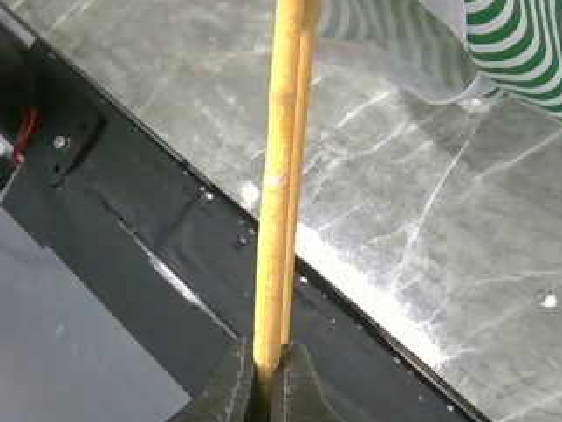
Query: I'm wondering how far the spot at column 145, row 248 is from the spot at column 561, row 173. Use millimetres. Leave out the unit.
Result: 286
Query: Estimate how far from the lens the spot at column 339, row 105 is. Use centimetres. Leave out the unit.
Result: 45.3
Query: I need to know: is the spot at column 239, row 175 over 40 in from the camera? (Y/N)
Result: N.
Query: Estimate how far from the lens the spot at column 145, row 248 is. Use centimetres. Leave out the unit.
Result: 50.1
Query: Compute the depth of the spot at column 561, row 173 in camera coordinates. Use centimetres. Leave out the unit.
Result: 38.2
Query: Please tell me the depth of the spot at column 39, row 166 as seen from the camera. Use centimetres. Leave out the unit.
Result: 56.3
